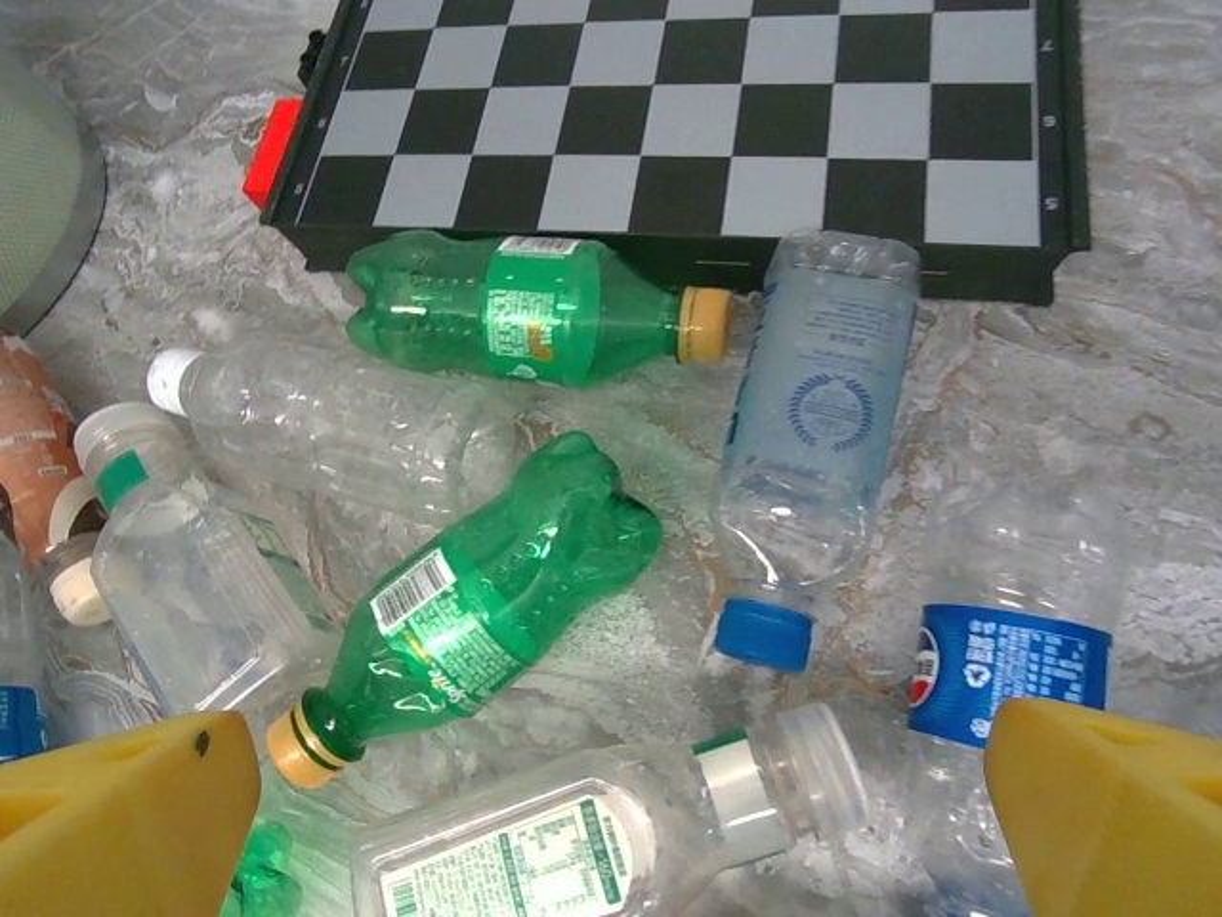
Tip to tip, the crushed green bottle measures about 16 cm.
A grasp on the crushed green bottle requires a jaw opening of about 6 cm.
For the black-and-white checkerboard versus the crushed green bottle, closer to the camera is the crushed green bottle.
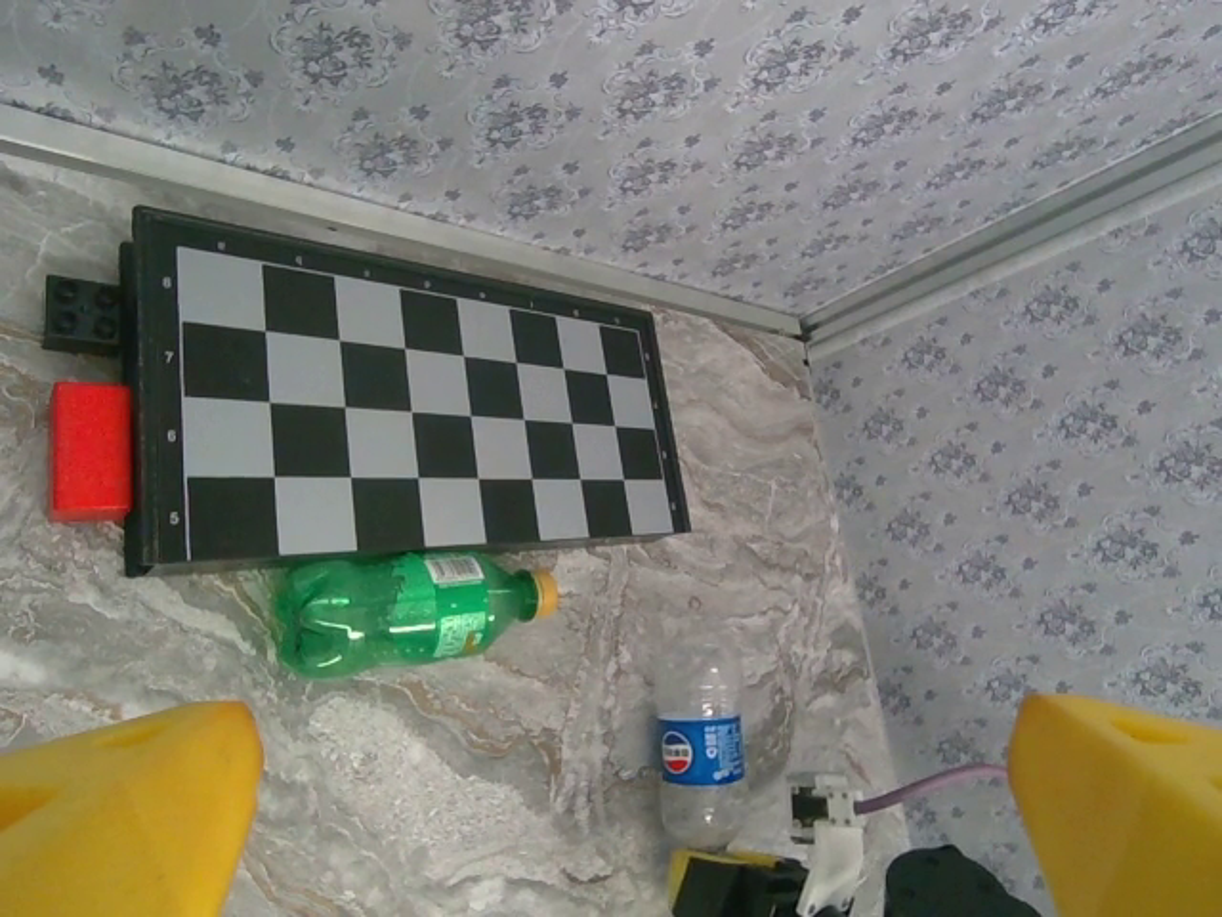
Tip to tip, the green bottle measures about 16 cm.
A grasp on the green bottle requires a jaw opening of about 6 cm.
